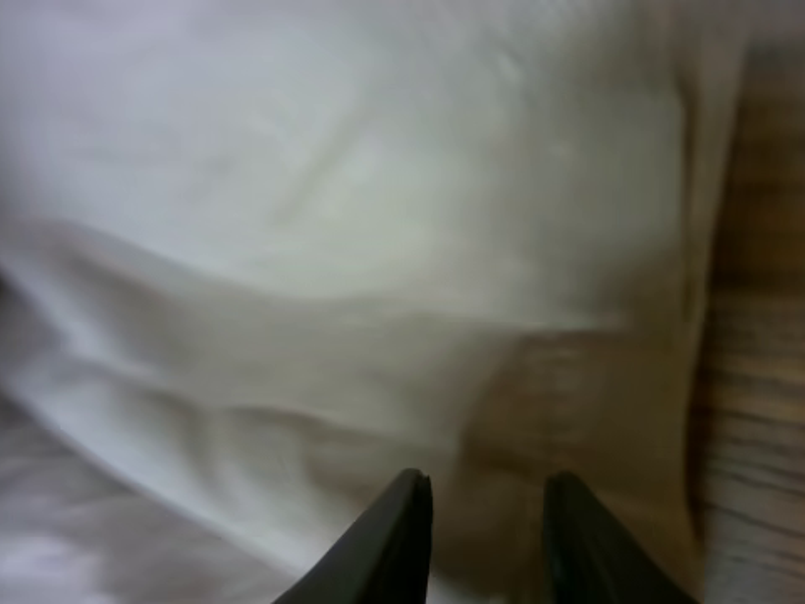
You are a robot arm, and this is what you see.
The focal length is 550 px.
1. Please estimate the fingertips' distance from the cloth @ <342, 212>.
Something like 8.5 centimetres.
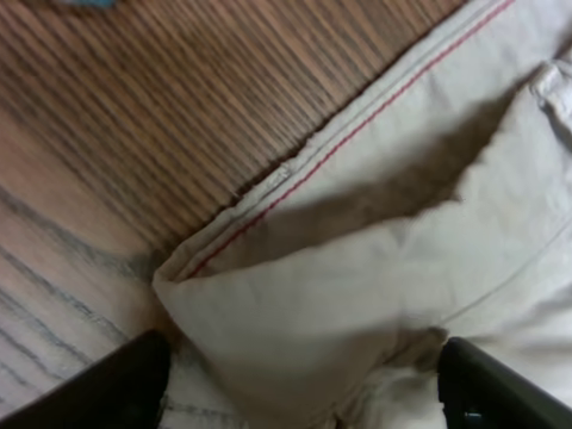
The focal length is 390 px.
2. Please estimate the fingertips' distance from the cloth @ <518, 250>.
Something like 6.8 centimetres.
